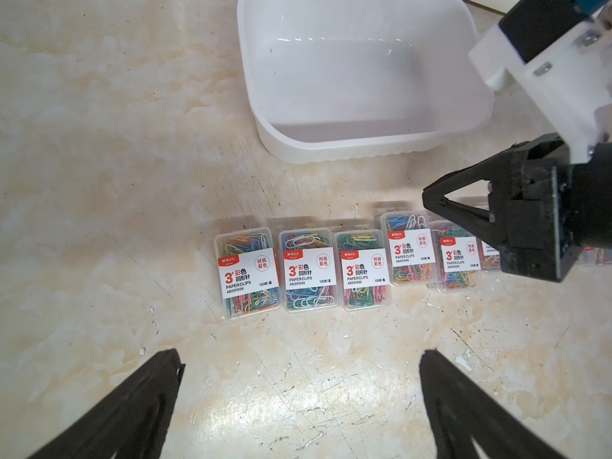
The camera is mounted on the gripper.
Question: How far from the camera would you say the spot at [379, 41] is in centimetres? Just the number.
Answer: 31.5

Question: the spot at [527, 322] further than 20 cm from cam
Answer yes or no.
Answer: yes

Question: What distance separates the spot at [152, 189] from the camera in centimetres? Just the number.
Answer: 23.4

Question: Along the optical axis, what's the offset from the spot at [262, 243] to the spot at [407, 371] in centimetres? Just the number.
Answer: 3.7

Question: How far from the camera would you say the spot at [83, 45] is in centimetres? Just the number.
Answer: 23.5

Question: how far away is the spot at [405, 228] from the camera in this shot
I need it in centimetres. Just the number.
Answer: 26.5

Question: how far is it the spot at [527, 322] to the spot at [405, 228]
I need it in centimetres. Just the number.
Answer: 18.4

